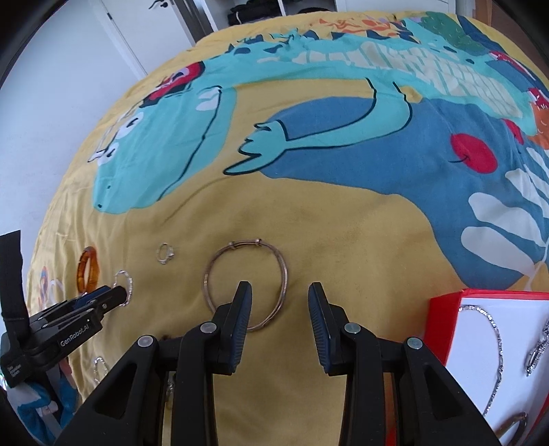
The surface at x=223, y=196 sits 176 millimeters from the camera.
Straight-line distance, the surface at x=322, y=228 to the surface at x=300, y=71: 243 millimeters.
The camera sees the surface at x=322, y=228 at a depth of 143 millimeters.
Looking through the camera, the surface at x=370, y=72 is about 201 millimeters away.
Along the camera's viewing axis, the surface at x=154, y=323 is 150 millimeters out.
